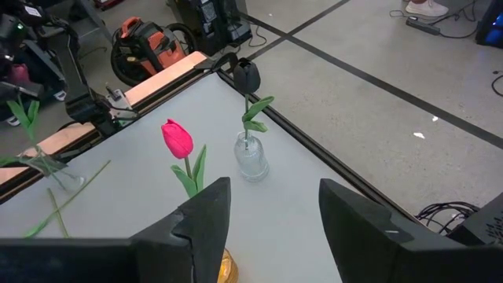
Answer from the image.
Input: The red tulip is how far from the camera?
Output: About 0.278 m.
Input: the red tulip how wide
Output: About 0.026 m.
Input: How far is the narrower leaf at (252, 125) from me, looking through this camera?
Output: About 0.402 m.
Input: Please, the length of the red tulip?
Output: About 0.044 m.
